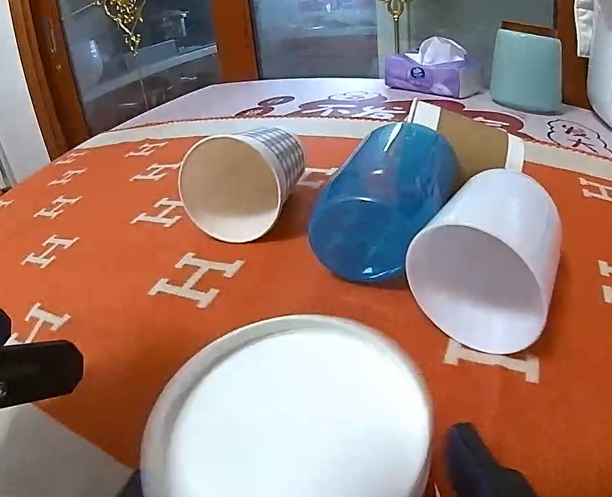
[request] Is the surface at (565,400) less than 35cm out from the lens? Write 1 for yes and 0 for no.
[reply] 1
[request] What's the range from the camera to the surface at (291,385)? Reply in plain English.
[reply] The depth of the surface at (291,385) is 0.082m.
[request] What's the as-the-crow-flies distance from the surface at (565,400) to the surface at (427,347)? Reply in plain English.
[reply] distance from the surface at (565,400) to the surface at (427,347) is roughly 0.070m
